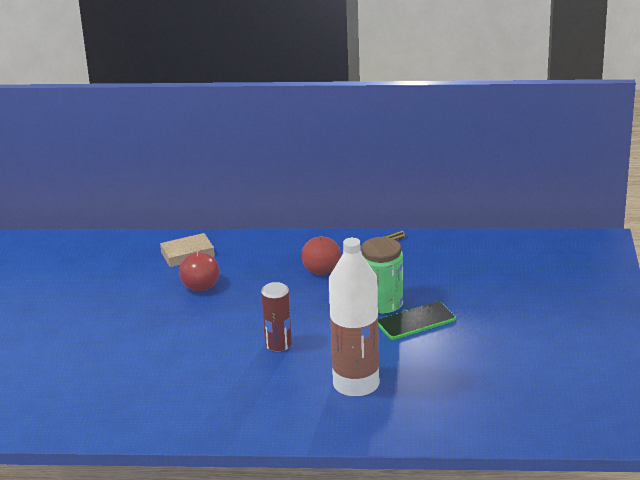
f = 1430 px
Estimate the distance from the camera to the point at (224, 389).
Close to 2.71 m.
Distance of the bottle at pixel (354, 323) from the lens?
About 2.59 m from the camera.
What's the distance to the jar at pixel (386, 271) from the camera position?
Its depth is about 2.85 m.
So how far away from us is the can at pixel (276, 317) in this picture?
The can at pixel (276, 317) sits about 2.76 m away.
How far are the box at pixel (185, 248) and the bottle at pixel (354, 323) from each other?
Approximately 0.64 m.
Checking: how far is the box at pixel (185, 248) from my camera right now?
3.11 m, roughly.
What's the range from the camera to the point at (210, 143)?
Maybe 3.30 m.
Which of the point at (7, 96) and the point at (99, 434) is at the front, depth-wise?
The point at (99, 434) is in front.
